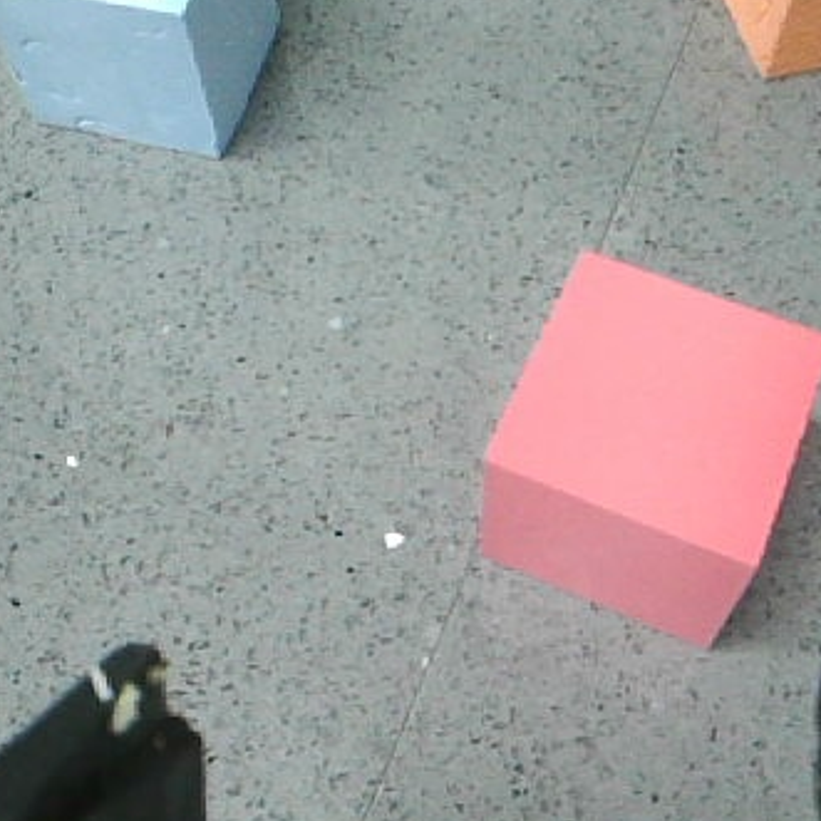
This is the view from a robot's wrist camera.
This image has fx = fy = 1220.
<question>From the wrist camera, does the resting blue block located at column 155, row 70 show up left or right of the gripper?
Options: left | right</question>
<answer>left</answer>
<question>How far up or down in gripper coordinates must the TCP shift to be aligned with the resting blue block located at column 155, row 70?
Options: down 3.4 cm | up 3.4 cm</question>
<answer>up 3.4 cm</answer>
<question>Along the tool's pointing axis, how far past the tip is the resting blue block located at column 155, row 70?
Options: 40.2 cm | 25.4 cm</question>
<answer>25.4 cm</answer>
